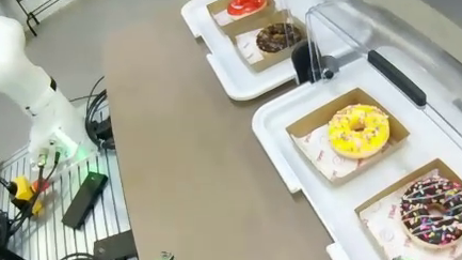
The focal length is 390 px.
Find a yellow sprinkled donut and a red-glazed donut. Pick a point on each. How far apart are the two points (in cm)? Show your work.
Yellow sprinkled donut: pixel (359, 130), depth ≈ 57.9 cm
Red-glazed donut: pixel (247, 3), depth ≈ 85.4 cm
Difference in the image plane ≈ 36.6 cm
Depth difference = 85.4 − 57.9 = 27.5 cm
Straight-line distance = √(difference in the image plane² + depth difference²) = √(36.6² + 27.5²) = 45.8 cm
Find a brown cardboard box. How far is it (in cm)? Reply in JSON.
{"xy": [339, 169], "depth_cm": 55.9}
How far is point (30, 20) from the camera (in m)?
3.65
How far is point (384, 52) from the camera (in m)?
0.42
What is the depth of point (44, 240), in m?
0.83
